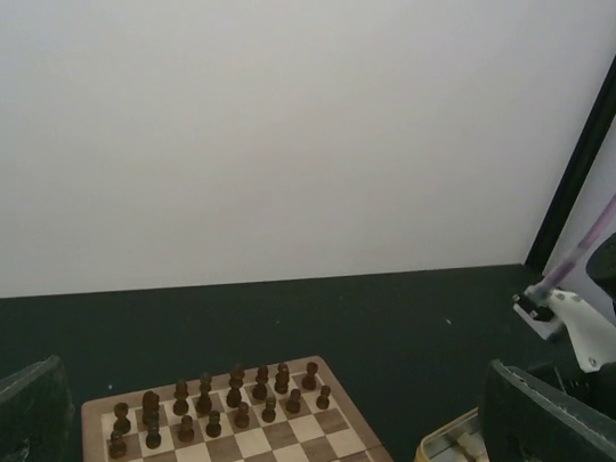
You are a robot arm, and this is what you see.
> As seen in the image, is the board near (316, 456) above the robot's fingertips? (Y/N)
N
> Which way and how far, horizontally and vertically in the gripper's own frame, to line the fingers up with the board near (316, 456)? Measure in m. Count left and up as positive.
[-0.038, -0.323]
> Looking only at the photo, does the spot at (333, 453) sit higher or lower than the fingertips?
lower
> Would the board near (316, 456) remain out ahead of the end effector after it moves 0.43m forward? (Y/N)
N
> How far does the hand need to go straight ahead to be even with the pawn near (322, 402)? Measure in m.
0.299
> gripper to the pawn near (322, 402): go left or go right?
right
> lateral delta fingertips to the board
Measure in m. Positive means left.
-0.038
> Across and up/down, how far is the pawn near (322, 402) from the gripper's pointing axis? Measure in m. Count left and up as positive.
[-0.049, -0.314]
